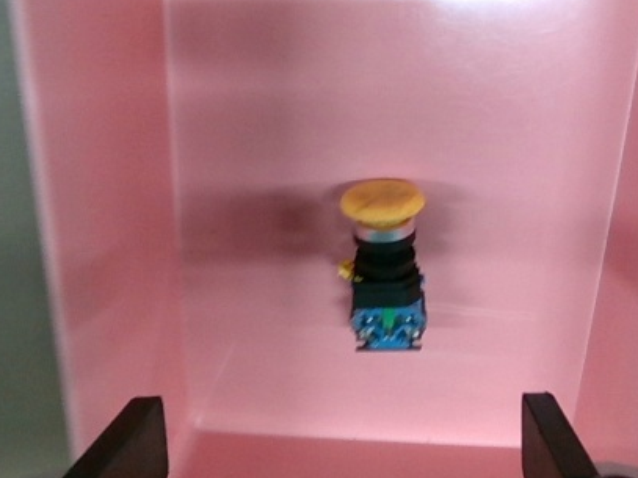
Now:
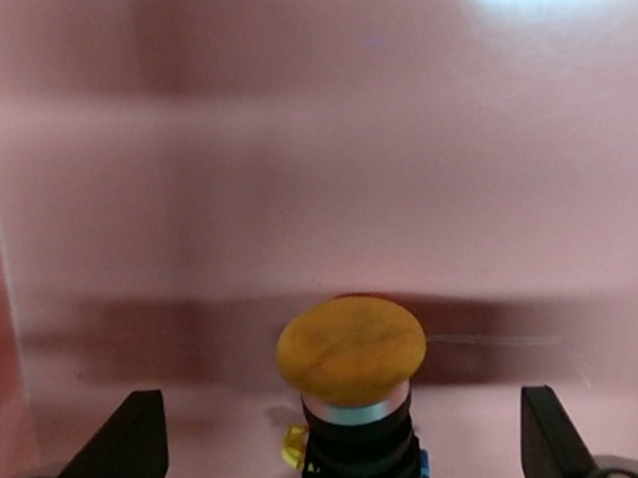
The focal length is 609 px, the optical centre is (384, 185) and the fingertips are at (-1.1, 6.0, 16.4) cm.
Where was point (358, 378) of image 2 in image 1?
[388, 212]
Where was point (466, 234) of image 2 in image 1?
[447, 146]
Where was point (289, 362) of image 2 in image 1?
[348, 207]
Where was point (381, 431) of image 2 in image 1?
[399, 248]
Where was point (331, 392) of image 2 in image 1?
[373, 221]
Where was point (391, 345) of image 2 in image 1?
[405, 198]
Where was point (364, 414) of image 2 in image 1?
[391, 235]
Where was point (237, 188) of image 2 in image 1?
[313, 118]
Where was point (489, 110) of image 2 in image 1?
[461, 71]
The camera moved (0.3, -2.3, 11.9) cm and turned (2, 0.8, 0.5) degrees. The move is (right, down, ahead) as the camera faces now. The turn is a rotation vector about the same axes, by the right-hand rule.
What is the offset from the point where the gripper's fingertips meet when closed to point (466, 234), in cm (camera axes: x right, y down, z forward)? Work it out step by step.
Match in image 1: (447, 146)
Lens distortion: small
Corrected for the turn = (447, 146) rotated by (-2, -0.8, -0.5) degrees = (438, 167)
Shift in y = 167 - 234 = -67 px
Pixels from centre = 167 - 185 = -18 px
Depth = (focal length * move down - pixels from centre * move ahead) / shift = (609 * (-2.3) - (-18) * 11.9) / (-67) = (-1400.7 - (-214.2)) / (-67) = -1186.5 / (-67) = 17.7 cm
Right of the camera = (x - centre x) * depth / focal length = (466 - 384) * 17.7 / 609 = 2.4 cm
Down from the camera = (y - centre y) * depth / focal length = (234 - 185) * 17.7 / 609 = 1.4 cm
Offset = (right, down, depth) - fingertips = (2.4, 1.4, 17.7) - (-1.1, 6.0, 16.4) = (3.5, -4.6, 1.3) cm
Would the fingertips close on that exact spot? no
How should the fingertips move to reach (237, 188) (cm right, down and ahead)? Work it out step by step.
Match in image 1: (313, 118)
Lens distortion: small
Corrected for the turn = (313, 118) rotated by (-2, -0.8, -0.5) degrees = (304, 140)
Shift in x = 304 - 237 = 67 px
Pixels from centre = 304 - 384 = -80 px
Depth = (focal length * move right - pixels from centre * move ahead) / shift = (609 * 0.3 - (-80) * 11.9) / 67 = (182.7 - (-952)) / 67 = 1134.7 / 67 = 16.9 cm
Right of the camera = (x - centre x) * depth / focal length = (237 - 384) * 16.9 / 609 = -4.1 cm
Down from the camera = (y - centre y) * depth / focal length = (188 - 185) * 16.9 / 609 = 0.1 cm
Offset = (right, down, depth) - fingertips = (-4.1, 0.1, 16.9) - (-1.1, 6.0, 16.4) = (-3.0, -5.9, 0.5) cm
Would the fingertips close on that exact spot? no
